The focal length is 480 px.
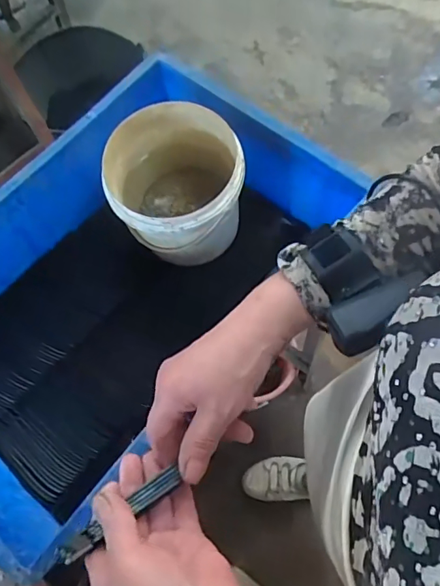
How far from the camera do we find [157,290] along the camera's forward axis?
2.147ft

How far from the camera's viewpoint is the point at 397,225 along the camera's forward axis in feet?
1.045

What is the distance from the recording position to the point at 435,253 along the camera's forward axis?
1.059 ft

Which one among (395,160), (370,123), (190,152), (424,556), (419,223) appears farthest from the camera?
(370,123)

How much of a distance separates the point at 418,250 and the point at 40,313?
1.683 ft

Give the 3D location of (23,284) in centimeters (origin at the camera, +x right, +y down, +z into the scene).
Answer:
(-27.5, -1.1, 67.9)

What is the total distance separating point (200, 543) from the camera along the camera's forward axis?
327mm

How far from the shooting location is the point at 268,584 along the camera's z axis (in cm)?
110.7

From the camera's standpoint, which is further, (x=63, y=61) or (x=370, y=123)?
(x=370, y=123)

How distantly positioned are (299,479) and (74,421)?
2.247 ft

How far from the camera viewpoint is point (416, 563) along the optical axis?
0.543 ft

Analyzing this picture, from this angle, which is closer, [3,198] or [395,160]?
[3,198]

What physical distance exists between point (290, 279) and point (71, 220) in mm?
468

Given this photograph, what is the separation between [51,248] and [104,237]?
0.271 ft

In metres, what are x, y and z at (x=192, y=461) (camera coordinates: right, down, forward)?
(-0.019, 0.118, 0.336)

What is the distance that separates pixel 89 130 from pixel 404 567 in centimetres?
58.8

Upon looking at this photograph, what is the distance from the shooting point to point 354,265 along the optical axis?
0.322m

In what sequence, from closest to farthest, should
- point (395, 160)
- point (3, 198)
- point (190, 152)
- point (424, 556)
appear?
point (424, 556) → point (3, 198) → point (190, 152) → point (395, 160)

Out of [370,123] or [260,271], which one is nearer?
[260,271]

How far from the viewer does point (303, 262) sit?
1.088 feet

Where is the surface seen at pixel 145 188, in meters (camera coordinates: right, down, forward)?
(-0.099, -0.137, 0.641)

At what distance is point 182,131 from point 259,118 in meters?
0.097

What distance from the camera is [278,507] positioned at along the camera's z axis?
4.030ft
